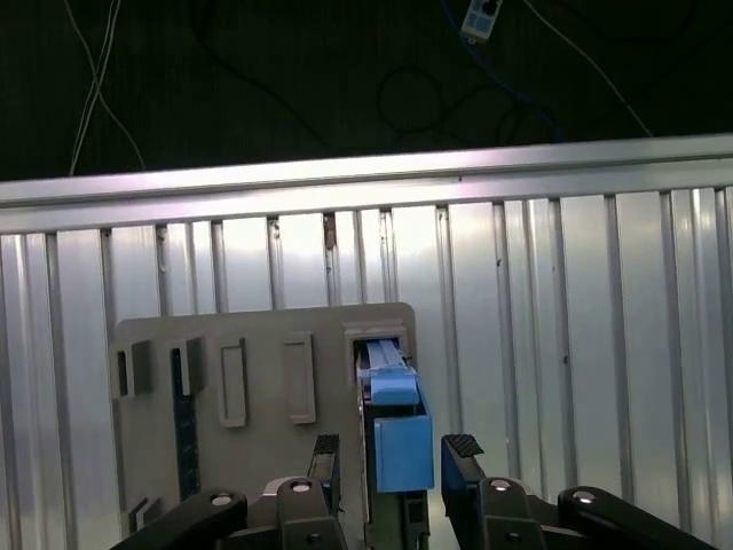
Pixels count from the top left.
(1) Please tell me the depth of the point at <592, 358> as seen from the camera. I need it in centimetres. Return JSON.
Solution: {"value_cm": 32.1}
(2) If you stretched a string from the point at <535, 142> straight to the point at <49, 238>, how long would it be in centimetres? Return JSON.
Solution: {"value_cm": 111.4}
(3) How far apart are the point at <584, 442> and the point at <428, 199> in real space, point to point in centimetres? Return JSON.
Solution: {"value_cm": 20.5}
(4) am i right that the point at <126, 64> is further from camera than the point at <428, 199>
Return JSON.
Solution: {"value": true}
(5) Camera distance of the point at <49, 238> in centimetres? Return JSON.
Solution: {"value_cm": 32.5}
